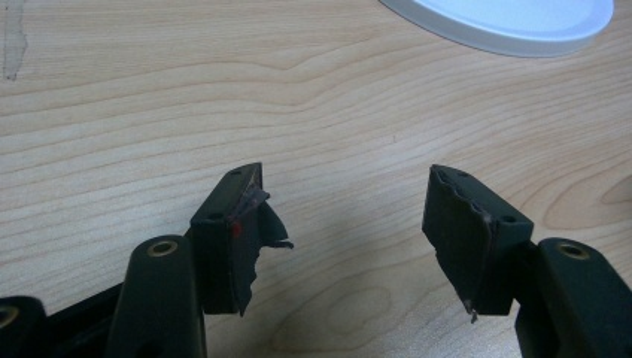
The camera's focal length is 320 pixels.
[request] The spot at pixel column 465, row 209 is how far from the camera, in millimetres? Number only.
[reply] 81
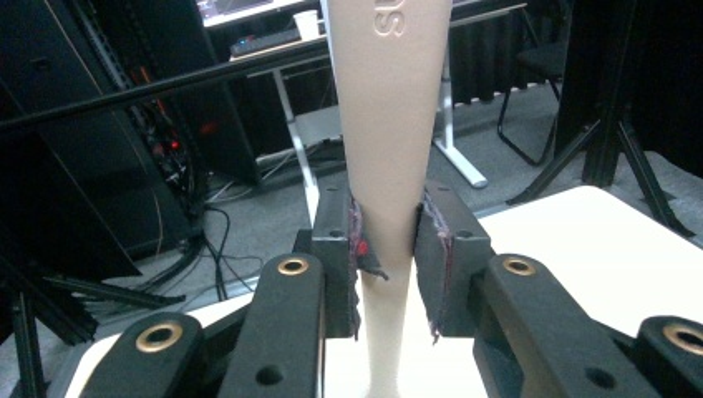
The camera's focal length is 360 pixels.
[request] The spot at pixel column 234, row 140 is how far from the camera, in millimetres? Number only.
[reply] 1716
